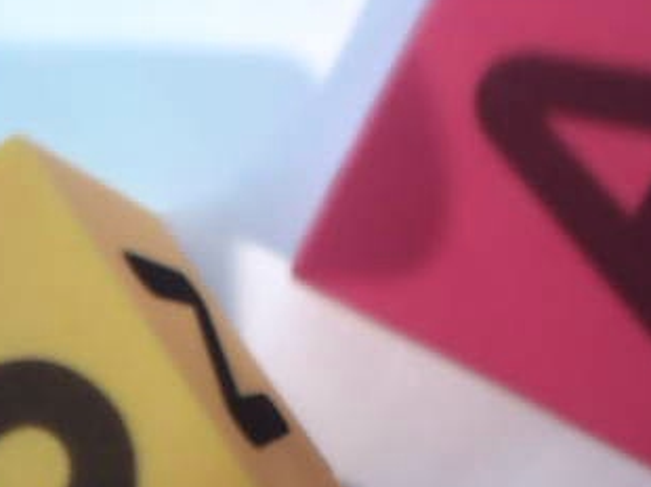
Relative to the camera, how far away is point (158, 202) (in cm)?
14.3

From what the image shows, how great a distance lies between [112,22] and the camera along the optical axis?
14.1 cm

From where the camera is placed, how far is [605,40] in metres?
0.091

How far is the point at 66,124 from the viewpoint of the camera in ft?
0.465

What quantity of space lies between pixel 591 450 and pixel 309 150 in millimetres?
63

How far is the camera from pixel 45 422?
0.078 metres

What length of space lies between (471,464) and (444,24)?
78 mm

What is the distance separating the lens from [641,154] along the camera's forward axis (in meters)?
0.092

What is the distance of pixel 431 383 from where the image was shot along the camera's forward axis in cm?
14.5

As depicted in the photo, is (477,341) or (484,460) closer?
(477,341)

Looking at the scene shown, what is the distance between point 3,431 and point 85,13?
8.0cm

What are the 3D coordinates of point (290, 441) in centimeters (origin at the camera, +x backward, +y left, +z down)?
(-12.1, 0.4, 2.5)

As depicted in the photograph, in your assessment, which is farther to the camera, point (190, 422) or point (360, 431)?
point (360, 431)

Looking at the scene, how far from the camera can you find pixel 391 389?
0.475ft

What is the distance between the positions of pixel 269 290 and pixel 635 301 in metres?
0.064

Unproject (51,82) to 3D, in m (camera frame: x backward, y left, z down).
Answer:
(-0.141, 0.040, -0.024)

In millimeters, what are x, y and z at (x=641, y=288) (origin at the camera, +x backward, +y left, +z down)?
(-93, -31, 4)

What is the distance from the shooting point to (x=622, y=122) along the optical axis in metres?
0.092

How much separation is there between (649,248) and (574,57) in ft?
0.065

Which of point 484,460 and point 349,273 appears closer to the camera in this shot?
point 349,273
